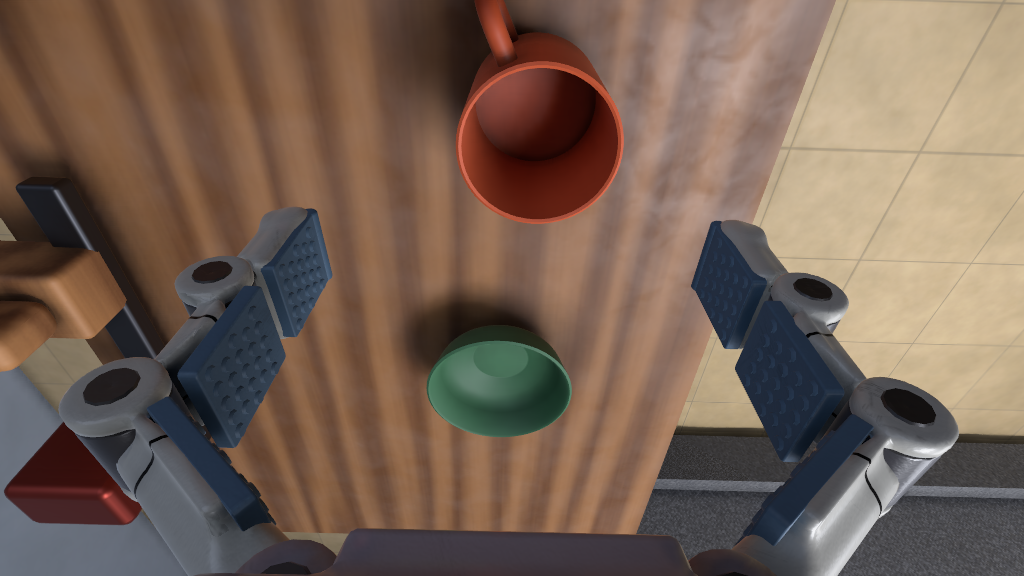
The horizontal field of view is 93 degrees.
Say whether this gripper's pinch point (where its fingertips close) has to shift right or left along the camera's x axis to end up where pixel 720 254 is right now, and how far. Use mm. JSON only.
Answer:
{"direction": "right", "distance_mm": 53}

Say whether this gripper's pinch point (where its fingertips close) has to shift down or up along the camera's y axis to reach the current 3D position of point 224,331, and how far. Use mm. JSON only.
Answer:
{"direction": "down", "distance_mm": 20}

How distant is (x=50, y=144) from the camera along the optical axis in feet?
1.165

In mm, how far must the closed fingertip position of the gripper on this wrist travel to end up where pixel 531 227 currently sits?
256

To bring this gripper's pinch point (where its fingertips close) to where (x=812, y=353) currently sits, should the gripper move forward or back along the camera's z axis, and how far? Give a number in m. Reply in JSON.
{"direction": "back", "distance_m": 0.046}

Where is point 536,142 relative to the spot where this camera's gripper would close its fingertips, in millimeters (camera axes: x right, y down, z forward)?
(17, -90, 204)

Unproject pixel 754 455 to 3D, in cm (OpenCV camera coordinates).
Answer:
(82.0, 56.7, 165.8)

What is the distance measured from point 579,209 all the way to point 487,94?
0.350 feet

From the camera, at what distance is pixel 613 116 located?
0.252 meters

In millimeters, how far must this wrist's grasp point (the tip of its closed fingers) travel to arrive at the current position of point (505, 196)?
168

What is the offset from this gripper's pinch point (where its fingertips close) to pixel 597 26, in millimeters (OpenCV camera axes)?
(53, -151, 164)

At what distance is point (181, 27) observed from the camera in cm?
30.7

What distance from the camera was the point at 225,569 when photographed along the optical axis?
0.217ft

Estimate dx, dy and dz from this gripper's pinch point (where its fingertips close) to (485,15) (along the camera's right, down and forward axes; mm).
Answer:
(-13, -119, 96)

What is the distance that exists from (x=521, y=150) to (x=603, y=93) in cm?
11.0

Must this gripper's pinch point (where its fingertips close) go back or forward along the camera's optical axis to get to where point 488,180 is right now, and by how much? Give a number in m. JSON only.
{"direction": "forward", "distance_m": 0.162}

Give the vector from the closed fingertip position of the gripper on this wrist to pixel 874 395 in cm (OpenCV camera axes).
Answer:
(6.2, 3.0, -5.5)

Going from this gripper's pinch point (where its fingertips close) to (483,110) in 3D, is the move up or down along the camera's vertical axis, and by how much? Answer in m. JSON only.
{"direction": "up", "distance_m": 0.108}

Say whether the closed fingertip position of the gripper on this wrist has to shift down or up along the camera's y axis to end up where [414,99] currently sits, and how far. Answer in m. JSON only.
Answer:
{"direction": "up", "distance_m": 0.116}

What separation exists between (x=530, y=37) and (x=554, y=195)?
93 millimetres
